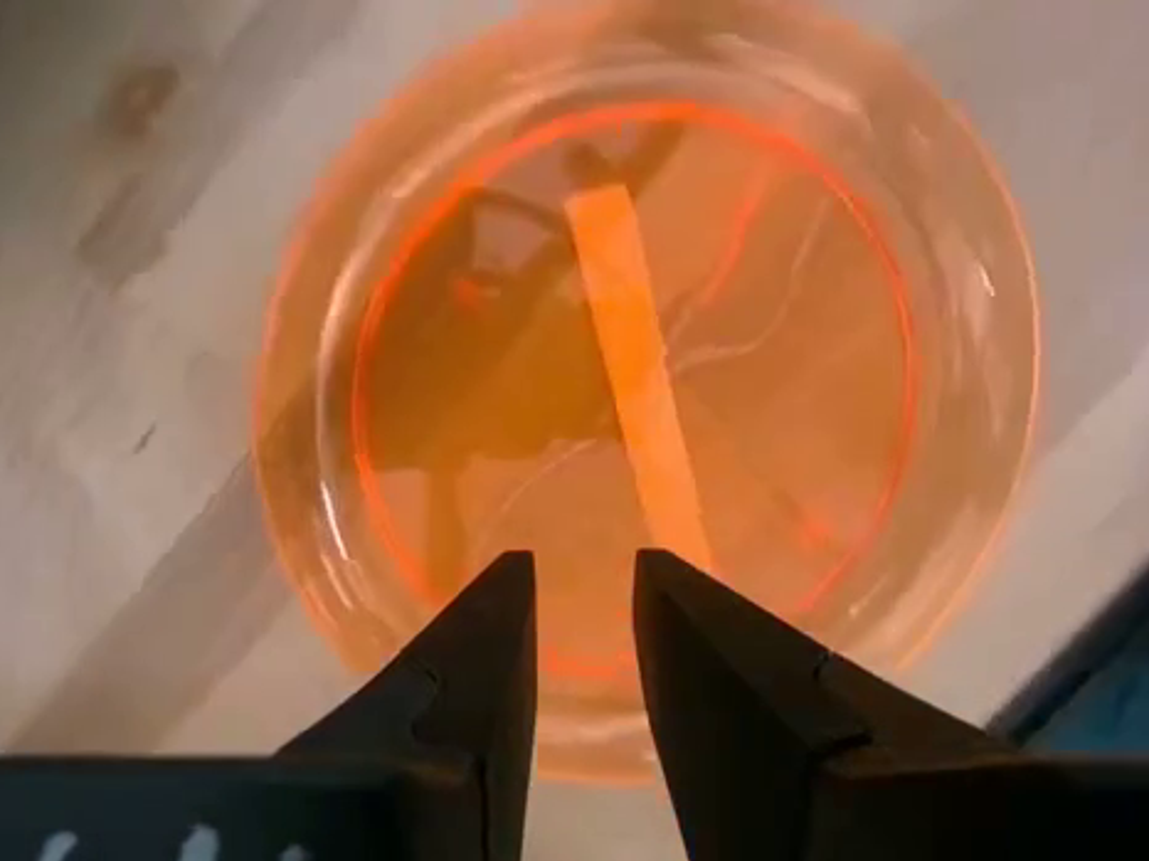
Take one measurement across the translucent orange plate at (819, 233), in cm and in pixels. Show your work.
True span ≈ 16.9 cm
Edges: (274, 532), (1011, 211)
Span in the image = √((1011 − 274)² + (532 − 211)²) = 804 px
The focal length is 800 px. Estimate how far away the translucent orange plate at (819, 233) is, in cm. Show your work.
Depth = focal length × true span ÷ span in the image = 800 × 16.9 ÷ 804 = 16.8 cm
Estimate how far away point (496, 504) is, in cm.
16.9
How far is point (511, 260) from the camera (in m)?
0.16
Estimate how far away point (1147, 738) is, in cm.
21.1
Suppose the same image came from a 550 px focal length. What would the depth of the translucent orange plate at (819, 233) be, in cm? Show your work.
Depth = focal length × true span ÷ span in the image = 550 × 16.9 ÷ 804 = 11.6 cm
